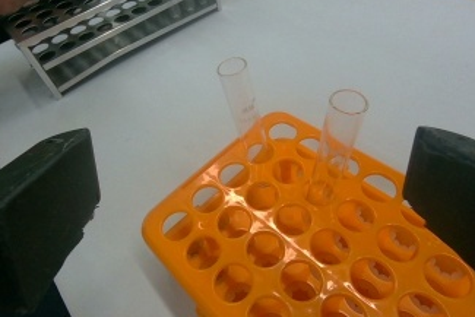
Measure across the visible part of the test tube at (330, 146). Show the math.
Physical size ≈ 1.4 cm
Edge pixels: (318, 143), (351, 151)
Size in the image = √((351 - 318)² + (151 - 143)²) = 34 px
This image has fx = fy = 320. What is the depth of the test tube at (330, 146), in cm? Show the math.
Depth = focal length · physical size / size in the image = 320 · 1.4 / 34 = 13.2 cm
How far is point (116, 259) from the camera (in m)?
0.221
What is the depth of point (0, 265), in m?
0.059
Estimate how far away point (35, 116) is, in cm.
34.4
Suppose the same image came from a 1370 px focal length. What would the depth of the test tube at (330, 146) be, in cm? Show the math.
Depth = focal length · physical size / size in the image = 1370 · 1.4 / 34 = 56.4 cm
